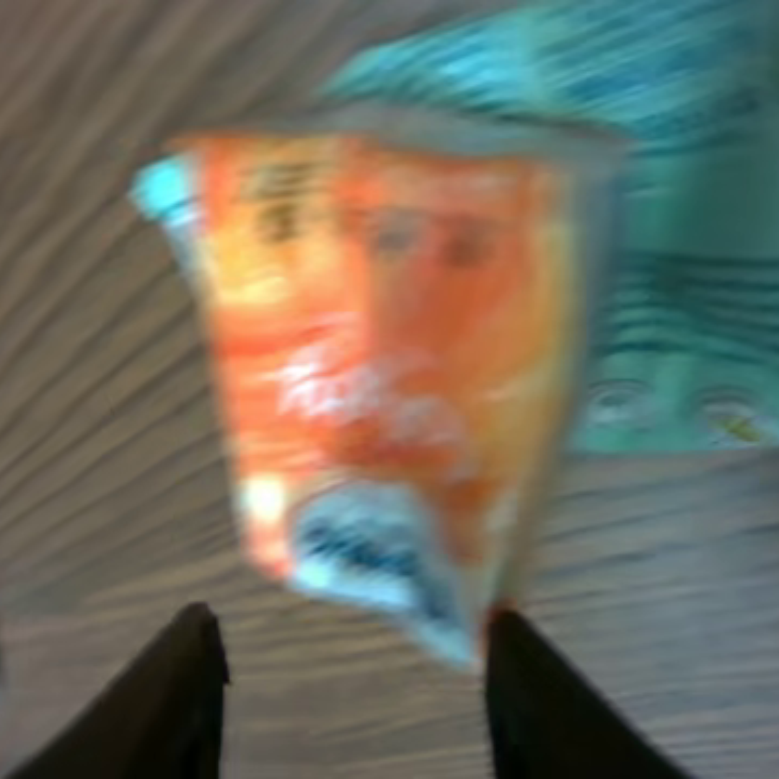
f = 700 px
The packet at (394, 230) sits 5.5 cm from the gripper's fingertips.
